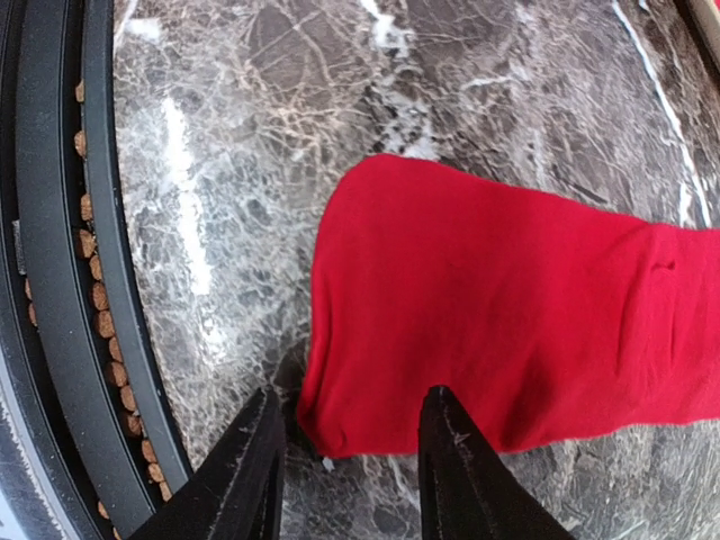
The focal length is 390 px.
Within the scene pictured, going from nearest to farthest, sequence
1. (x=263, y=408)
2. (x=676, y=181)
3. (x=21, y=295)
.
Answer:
1. (x=263, y=408)
2. (x=21, y=295)
3. (x=676, y=181)

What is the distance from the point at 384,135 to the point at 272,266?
47mm

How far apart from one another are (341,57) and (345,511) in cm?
13.8

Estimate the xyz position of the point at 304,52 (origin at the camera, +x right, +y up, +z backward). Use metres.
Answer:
(-0.013, 0.063, -0.099)

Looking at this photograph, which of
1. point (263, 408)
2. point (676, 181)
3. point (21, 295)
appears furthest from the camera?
point (676, 181)

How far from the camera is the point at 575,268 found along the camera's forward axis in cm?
10.2

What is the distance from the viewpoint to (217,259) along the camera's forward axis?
0.10 meters

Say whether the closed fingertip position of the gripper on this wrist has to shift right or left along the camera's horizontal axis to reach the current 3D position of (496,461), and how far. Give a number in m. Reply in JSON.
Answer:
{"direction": "right", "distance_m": 0.022}

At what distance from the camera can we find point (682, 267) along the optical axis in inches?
4.27

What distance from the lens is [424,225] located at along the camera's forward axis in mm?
99

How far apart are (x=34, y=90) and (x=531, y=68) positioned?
6.56 inches

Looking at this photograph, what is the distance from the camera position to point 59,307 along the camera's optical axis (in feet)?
0.31

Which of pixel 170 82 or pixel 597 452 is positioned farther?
pixel 597 452

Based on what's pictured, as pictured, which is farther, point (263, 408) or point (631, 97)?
point (631, 97)

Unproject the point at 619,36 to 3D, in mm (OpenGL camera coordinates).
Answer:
(111, 96, -111)

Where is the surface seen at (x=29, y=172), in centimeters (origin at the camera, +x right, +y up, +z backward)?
(-10.1, 3.1, -9.0)

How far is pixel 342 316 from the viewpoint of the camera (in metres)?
0.10

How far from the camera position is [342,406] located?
0.10 m

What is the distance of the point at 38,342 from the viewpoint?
0.10m

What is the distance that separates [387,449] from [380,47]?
0.384ft

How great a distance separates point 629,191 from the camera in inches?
4.45

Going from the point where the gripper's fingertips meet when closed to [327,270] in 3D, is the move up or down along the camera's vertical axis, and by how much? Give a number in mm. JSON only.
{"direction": "up", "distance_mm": 30}

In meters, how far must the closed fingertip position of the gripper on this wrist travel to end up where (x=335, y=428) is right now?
0.02

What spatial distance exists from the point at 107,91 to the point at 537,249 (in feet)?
0.44

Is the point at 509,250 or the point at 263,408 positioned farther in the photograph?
the point at 509,250

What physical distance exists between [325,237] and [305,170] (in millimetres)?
20

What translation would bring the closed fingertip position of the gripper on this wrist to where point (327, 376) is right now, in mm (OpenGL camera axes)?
(-7, 3, -16)
